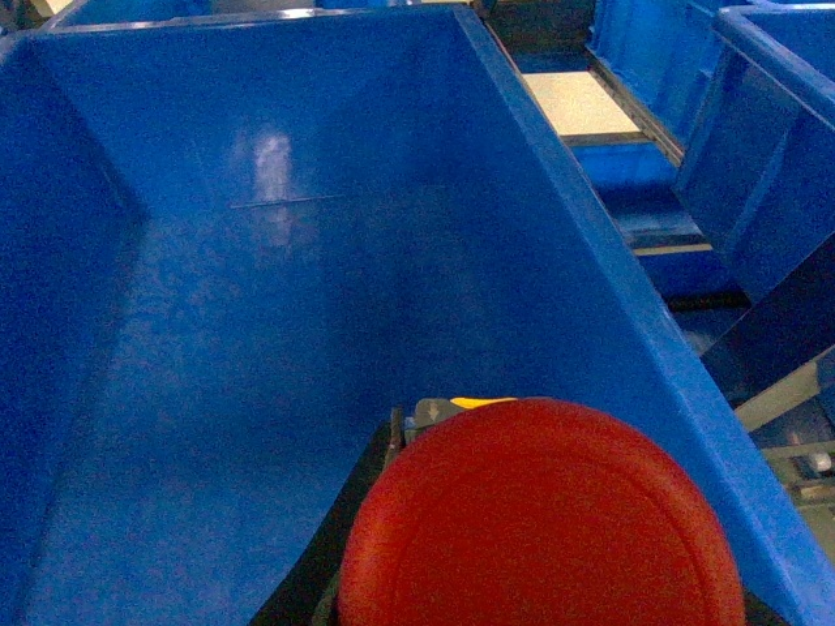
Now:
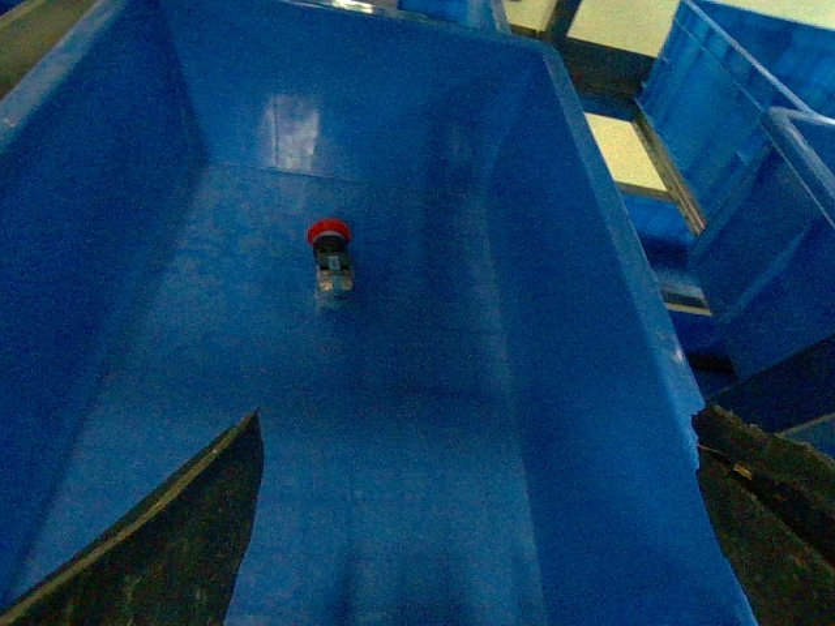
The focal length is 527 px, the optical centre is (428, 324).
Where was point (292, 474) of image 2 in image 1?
[280, 527]
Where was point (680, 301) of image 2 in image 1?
[678, 242]
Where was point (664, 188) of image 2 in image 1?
[637, 129]
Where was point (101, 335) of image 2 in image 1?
[54, 424]
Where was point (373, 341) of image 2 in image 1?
[347, 362]
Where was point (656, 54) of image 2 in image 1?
out of view
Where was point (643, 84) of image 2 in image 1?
[591, 27]
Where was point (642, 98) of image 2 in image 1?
[593, 43]
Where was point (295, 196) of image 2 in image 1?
[242, 230]
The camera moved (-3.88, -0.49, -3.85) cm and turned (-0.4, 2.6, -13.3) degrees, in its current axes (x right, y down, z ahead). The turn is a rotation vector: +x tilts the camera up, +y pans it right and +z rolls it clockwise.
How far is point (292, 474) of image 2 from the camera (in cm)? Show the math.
Match in image 1: (280, 527)
Lens distortion: small
With the camera's turn undone = (280, 527) rotated by (0.4, -2.6, 13.3) degrees = (211, 483)
Disparity in x = 211 - 292 = -81 px
Pixels from centre = 211 - 428 = -217 px
Depth = (focal length · move right - pixels from centre · move ahead) / disparity = (527 · (-3.88) - (-217) · (-3.85)) / (-81) = (-2044.76 - 835.45) / (-81) = -2880.21 / (-81) = 35.6 cm
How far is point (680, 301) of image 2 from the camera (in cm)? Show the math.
Match in image 1: (678, 242)
Lens distortion: small
With the camera's turn undone = (678, 242) rotated by (0.4, -2.6, 13.3) degrees = (662, 296)
Disparity in x = 662 - 680 = -18 px
Pixels from centre = 662 - 428 = 234 px
Depth = (focal length · move right - pixels from centre · move ahead) / disparity = (527 · (-3.88) - 234 · (-3.85)) / (-18) = (-2044.76 - (-900.9)) / (-18) = -1143.86 / (-18) = 63.5 cm
